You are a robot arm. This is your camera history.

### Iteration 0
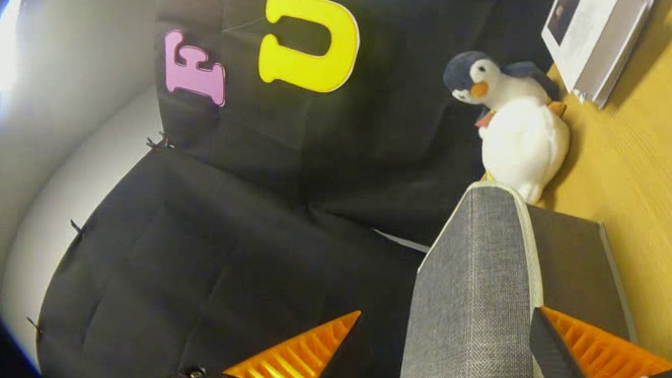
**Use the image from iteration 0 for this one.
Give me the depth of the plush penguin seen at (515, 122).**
approx. 17.3 in

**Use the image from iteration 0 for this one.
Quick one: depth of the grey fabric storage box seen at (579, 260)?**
approx. 9.7 in


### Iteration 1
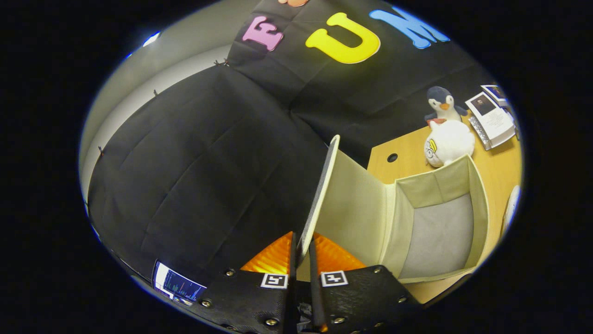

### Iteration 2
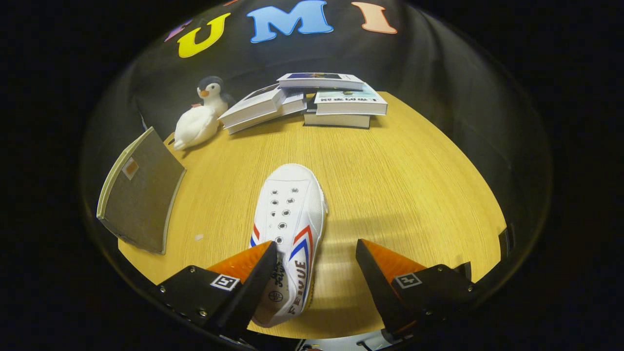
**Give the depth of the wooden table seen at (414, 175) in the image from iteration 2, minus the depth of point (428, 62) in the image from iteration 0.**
-20.2 in

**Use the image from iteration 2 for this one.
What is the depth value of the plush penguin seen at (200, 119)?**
approx. 14.0 in

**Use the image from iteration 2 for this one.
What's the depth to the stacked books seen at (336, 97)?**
approx. 13.3 in

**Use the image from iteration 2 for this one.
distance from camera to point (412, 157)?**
approx. 10.8 in

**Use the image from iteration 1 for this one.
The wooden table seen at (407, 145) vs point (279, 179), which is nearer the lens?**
the wooden table seen at (407, 145)

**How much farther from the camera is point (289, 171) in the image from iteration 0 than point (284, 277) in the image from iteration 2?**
43.7 in

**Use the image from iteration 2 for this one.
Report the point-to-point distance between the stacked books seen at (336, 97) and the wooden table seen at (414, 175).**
approx. 10.7 in

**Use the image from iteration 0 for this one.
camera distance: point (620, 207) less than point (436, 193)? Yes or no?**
yes

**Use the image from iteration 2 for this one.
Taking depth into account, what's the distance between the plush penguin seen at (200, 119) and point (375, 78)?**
approx. 29.2 in

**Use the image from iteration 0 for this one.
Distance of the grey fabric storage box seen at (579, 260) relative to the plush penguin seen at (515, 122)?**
approx. 11.1 in

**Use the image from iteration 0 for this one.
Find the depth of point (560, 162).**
approx. 15.8 in

